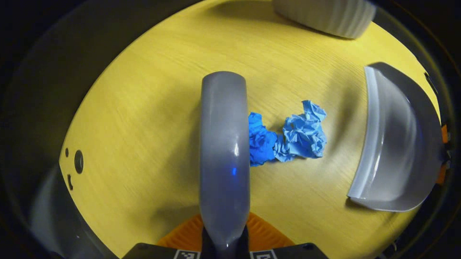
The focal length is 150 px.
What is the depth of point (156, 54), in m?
0.193
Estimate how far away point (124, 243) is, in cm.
16.7
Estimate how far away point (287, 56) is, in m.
0.155
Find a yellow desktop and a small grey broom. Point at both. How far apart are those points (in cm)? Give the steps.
Yellow desktop: pixel (149, 112), depth ≈ 17.9 cm
Small grey broom: pixel (225, 150), depth ≈ 10.2 cm
Difference across the image ≈ 11.2 cm
Depth difference = 17.9 - 10.2 = 7.7 cm
Total distance = √(difference across the image² + depth difference²) = √(11.2² + 7.7²) = 13.6 cm
